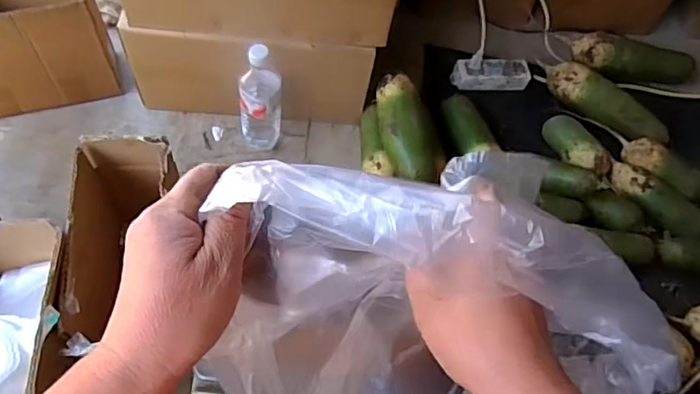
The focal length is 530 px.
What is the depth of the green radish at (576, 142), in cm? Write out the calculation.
Endpoints: (548, 119), (605, 176)
Actual size ≈ 14.2 cm
Apparent size = √((605 - 548)² + (176 - 119)²) = 81 px
Depth = focal length × actual size / apparent size = 530 × 14.2 / 81 = 92.9 cm
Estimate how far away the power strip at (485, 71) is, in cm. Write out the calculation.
Endpoints: (451, 73), (531, 75)
Actual size ≈ 15.6 cm
Apparent size = √((531 - 451)² + (75 - 73)²) = 80 px
Depth = focal length × actual size / apparent size = 530 × 15.6 / 80 = 103.3 cm
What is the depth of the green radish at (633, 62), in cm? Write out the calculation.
Endpoints: (570, 44), (692, 77)
Actual size ≈ 23.8 cm
Apparent size = √((692 - 570)² + (77 - 44)²) = 126 px
Depth = focal length × actual size / apparent size = 530 × 23.8 / 126 = 100.1 cm
